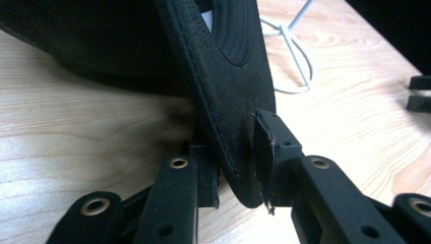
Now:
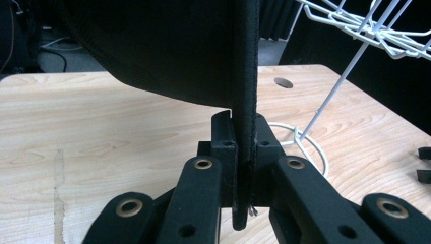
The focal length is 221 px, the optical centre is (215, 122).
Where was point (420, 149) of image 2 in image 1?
[412, 78]
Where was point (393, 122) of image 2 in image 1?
[386, 51]
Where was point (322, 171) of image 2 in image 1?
[308, 78]
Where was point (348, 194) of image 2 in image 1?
[335, 109]
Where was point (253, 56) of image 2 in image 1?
moved
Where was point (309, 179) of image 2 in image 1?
on the gripper
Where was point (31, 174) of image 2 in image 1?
out of view
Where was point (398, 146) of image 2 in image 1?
[390, 74]
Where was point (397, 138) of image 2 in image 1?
[389, 66]
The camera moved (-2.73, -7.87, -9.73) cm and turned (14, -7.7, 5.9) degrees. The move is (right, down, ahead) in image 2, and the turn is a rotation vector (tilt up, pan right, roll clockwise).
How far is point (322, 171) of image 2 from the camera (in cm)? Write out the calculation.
Match in image 1: (308, 78)
Lens distortion: small
With the camera's turn undone = (308, 78) rotated by (-14, 7.7, -5.9) degrees = (340, 120)
Disparity in y = 120 - 171 = -51 px
Pixels from centre = 120 - 122 = -2 px
Depth = (focal length · move down - pixels from centre · move ahead) / disparity = (221 · (-7.87) - (-2) · (-9.73)) / (-51) = (-1739.27 - 19.46) / (-51) = -1758.73 / (-51) = 34.5 cm
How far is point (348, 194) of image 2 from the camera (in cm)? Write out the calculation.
Match in image 1: (335, 109)
Lens distortion: small
With the camera's turn undone = (335, 109) rotated by (-14, 7.7, -5.9) degrees = (379, 149)
Disparity in y = 149 - 194 = -45 px
Pixels from centre = 149 - 122 = 27 px
Depth = (focal length · move down - pixels from centre · move ahead) / disparity = (221 · (-7.87) - 27 · (-9.73)) / (-45) = (-1739.27 - (-262.71)) / (-45) = -1476.56 / (-45) = 32.8 cm
